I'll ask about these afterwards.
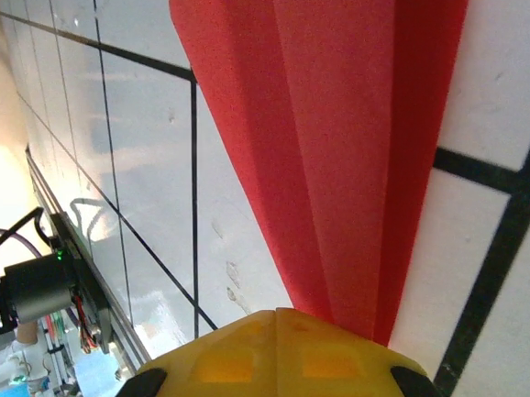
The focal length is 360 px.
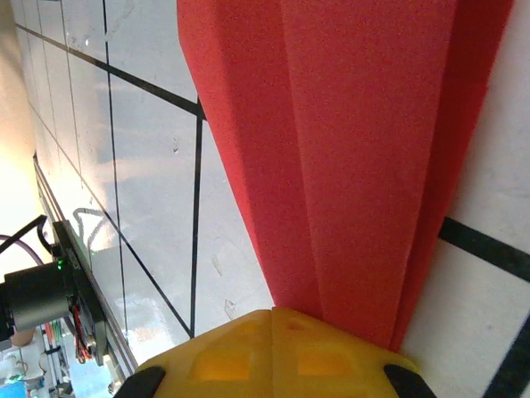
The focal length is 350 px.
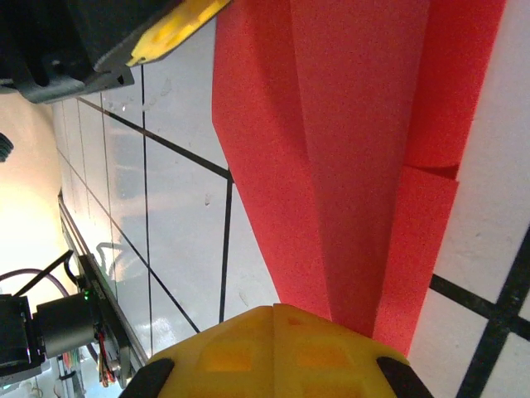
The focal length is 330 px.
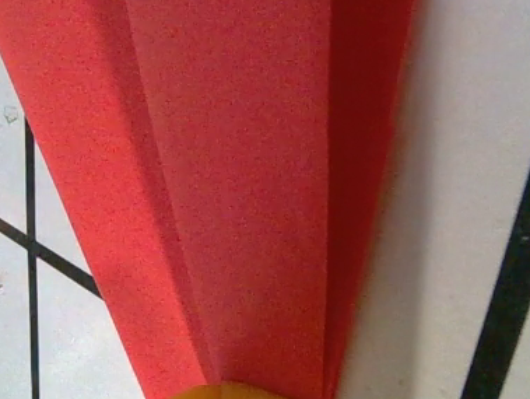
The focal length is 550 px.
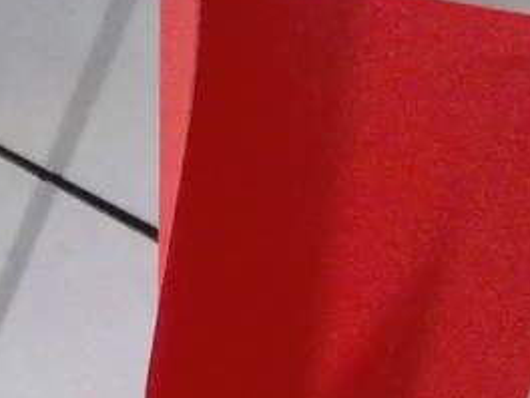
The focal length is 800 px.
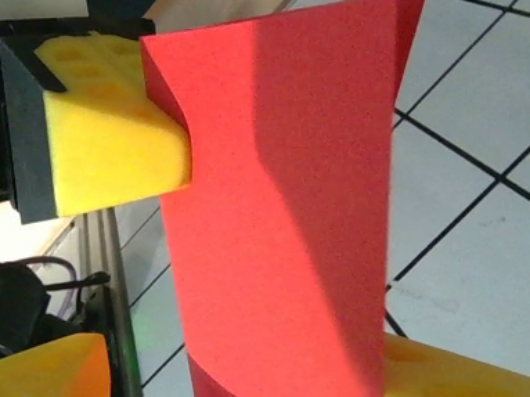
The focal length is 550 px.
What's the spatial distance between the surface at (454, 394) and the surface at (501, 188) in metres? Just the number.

0.268

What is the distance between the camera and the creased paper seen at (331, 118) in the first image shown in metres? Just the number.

0.070

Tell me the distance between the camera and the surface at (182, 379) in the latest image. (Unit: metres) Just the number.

0.422

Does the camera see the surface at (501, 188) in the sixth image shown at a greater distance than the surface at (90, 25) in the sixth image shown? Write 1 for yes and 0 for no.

1

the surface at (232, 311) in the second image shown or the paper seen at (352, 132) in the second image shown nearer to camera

paper seen at (352, 132) in the second image shown

